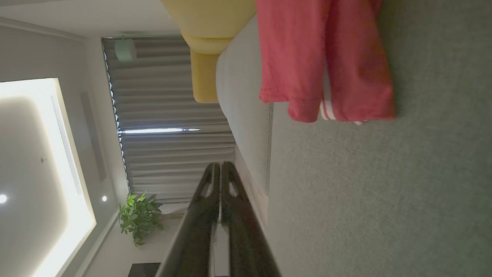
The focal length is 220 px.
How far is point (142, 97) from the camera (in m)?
3.55
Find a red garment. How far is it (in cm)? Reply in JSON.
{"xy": [316, 6], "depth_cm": 13.1}
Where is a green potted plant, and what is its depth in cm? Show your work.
Location: (139, 212)
Opposite edges: (119, 221), (158, 218)
Size in the image = √((158 − 119)² + (221 − 218)²) = 39 px
Actual size ≈ 58.6 cm
Depth = focal length × actual size ÷ size in the image = 220 × 58.6 ÷ 39 = 330.6 cm
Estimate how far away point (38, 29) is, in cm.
221.1
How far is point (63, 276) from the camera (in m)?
2.61
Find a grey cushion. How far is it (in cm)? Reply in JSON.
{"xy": [247, 112], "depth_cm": 70.1}
